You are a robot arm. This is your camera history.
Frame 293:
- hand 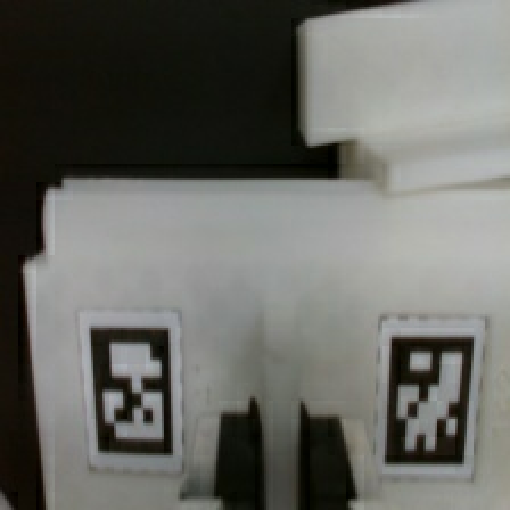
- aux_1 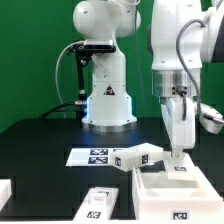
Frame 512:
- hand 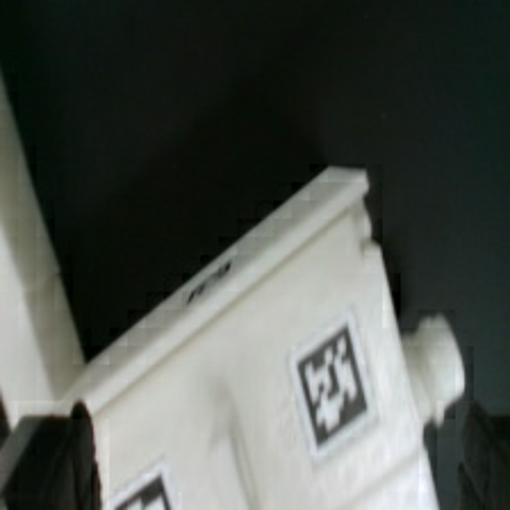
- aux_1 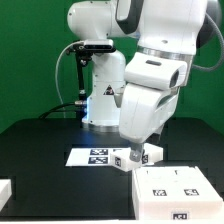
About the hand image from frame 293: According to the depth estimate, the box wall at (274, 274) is 0.080 m from the camera.
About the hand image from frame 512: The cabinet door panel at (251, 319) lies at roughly 0.128 m from the camera.
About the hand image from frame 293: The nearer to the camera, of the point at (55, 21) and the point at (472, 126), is the point at (472, 126).
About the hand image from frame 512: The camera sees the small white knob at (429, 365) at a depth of 0.150 m.
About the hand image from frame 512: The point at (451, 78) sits 0.179 m from the camera.
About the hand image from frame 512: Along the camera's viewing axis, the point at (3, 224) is 0.151 m out.
